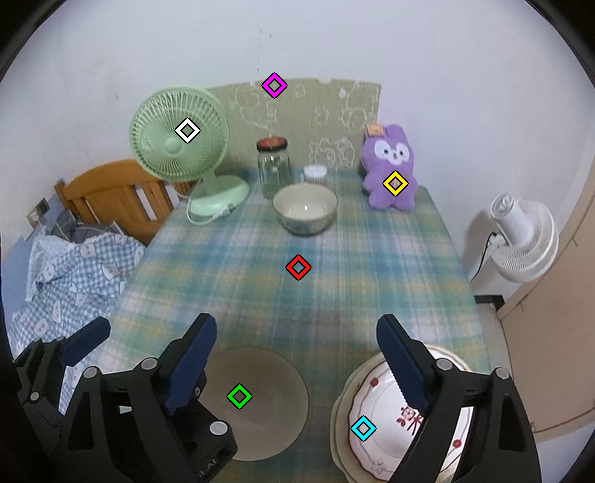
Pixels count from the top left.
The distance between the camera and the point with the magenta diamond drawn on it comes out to 18 in.
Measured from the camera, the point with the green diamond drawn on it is 9 in away.
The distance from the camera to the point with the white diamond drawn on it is 13 in.
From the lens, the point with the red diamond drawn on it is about 16 in away.
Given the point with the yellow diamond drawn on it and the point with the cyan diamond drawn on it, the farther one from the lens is the point with the yellow diamond drawn on it.
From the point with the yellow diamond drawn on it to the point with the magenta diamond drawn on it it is 15 in.
